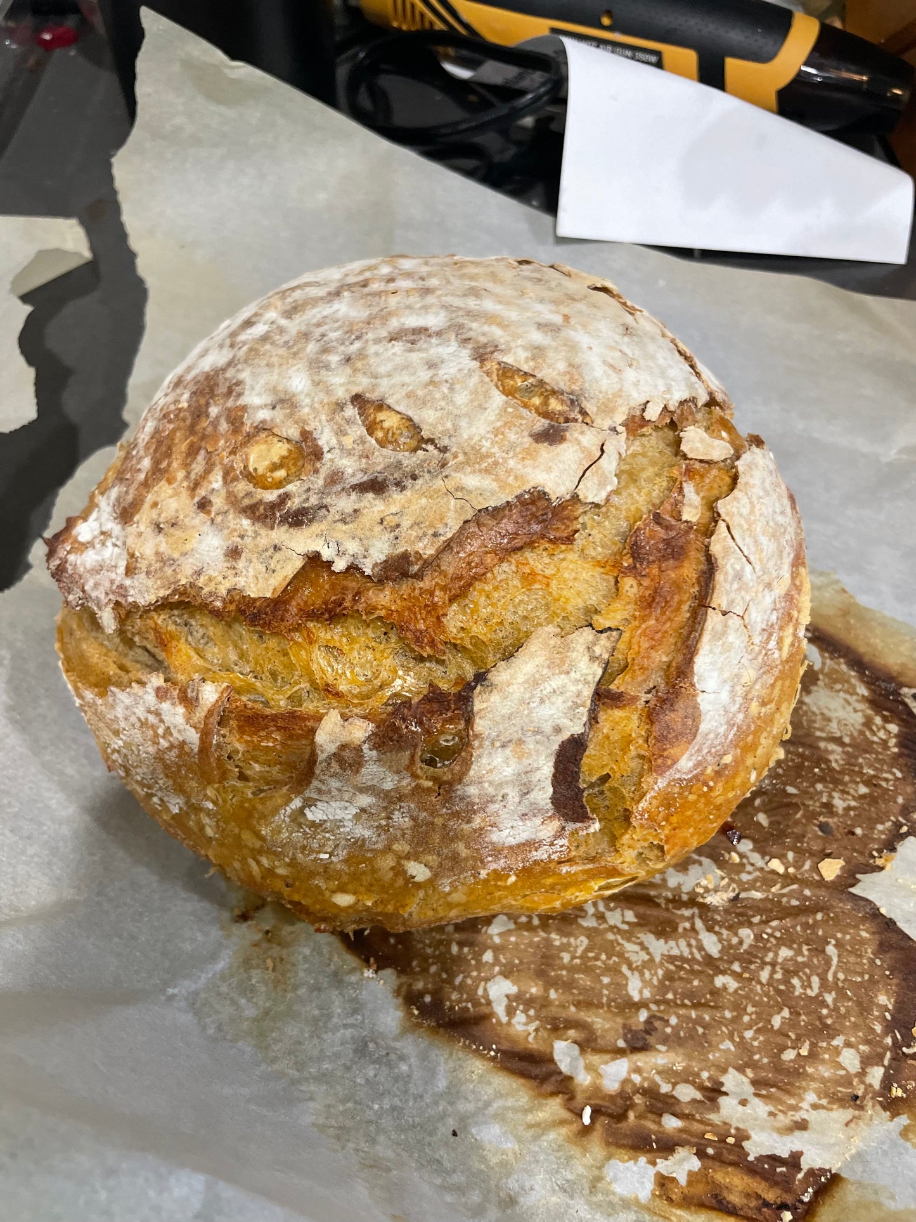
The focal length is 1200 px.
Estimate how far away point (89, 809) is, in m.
0.407
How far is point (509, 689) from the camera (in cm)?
32.9
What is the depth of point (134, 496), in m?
0.360
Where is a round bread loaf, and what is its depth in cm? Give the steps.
Position in the image: (440, 594)
Opposite edges: (61, 612), (806, 576)
Apparent size = √((806 - 61)² + (612 - 576)²) = 746 px
Physical size ≈ 21.5 cm
Distance = focal length × physical size / apparent size = 1200 × 21.5 / 746 = 34.6 cm
